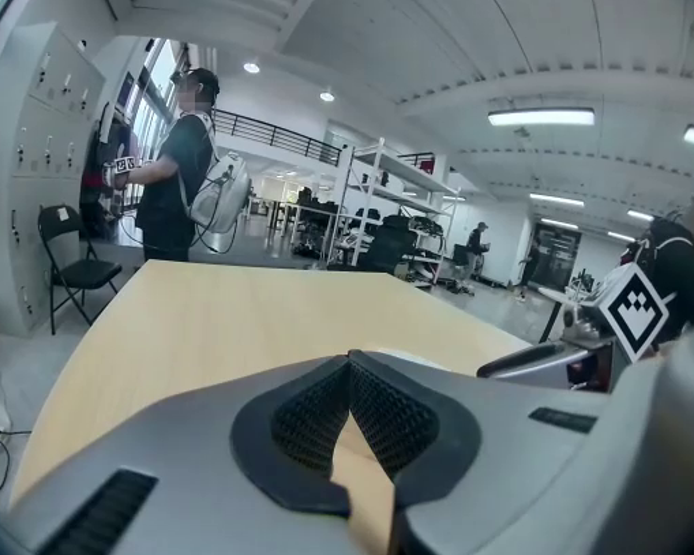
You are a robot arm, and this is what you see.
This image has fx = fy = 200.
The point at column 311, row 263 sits 2.63 m from the camera.
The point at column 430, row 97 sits 1.96 m from the camera.
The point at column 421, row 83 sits 1.78 m from the camera.
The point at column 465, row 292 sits 4.01 m from the camera.
